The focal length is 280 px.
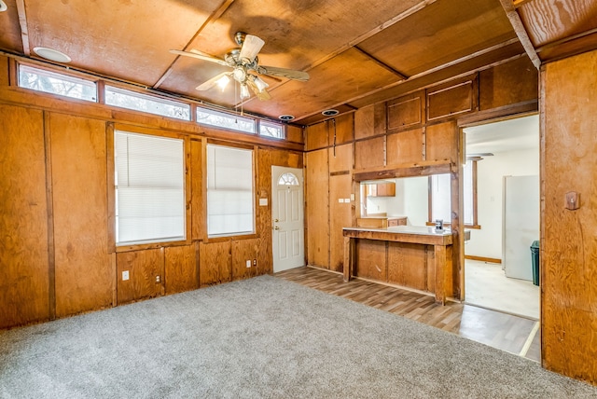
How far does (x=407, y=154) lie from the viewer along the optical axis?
4426 mm

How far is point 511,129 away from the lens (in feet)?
14.5

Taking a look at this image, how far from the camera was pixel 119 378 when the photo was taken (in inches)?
88.0

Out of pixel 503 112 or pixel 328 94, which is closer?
pixel 503 112

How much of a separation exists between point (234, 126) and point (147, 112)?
147cm

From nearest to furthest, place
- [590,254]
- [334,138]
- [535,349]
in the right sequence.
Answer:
[590,254], [535,349], [334,138]

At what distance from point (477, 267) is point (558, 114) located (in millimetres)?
4547

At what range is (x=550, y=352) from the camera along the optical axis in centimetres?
227

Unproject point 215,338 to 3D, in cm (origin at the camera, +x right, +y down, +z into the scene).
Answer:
(-87, 145, 287)

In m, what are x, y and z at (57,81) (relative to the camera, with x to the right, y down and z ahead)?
(-3.02, -1.48, 3.46)

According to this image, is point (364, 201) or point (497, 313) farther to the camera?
point (364, 201)

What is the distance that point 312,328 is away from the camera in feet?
10.1

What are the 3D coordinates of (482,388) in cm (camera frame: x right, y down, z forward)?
(138, 141, 206)

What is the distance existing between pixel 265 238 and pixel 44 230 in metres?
3.24

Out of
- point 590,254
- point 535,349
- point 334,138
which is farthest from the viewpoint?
point 334,138

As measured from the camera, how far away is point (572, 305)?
85.4 inches

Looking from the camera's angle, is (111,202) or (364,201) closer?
(111,202)

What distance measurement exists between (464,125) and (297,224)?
11.7 feet

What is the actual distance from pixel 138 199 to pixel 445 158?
450 centimetres

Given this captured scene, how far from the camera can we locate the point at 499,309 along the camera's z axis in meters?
3.59

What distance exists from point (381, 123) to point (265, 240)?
3044 millimetres

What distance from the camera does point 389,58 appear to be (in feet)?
10.8

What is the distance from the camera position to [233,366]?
238cm
